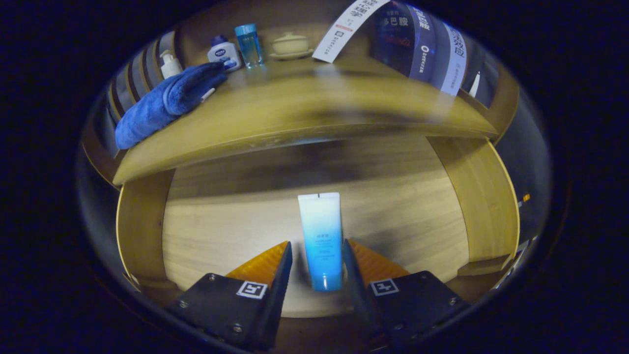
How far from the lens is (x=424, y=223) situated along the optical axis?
0.164 metres

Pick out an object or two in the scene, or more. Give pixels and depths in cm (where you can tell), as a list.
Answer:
- folded blue towel [167, 103]
- countertop [295, 108]: 9.7 cm
- cream lidded bowl [289, 45]
- white pump bottle [169, 64]
- white-to-blue squeeze tube [320, 231]
- wooden drawer [206, 231]: 17.1 cm

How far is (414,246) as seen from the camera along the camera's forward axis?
0.152m

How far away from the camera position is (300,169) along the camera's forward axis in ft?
0.685

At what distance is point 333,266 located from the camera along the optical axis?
0.407ft

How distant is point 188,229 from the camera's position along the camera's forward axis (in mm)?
171

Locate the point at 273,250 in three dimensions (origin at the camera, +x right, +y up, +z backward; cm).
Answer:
(-3.6, -6.3, -11.7)

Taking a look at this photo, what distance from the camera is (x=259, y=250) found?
0.533 feet

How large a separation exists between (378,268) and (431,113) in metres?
0.142

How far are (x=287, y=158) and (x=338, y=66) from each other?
168 millimetres

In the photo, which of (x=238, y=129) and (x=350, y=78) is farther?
(x=350, y=78)

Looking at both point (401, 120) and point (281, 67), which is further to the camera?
point (281, 67)

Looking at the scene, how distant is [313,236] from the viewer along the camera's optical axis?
12.7 cm

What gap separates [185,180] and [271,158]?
0.547ft

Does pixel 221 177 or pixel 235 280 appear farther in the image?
pixel 221 177

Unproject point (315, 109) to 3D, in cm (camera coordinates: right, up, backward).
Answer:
(-0.1, 5.6, -9.5)

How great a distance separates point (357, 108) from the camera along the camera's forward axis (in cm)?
9.5

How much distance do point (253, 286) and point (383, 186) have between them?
0.597ft
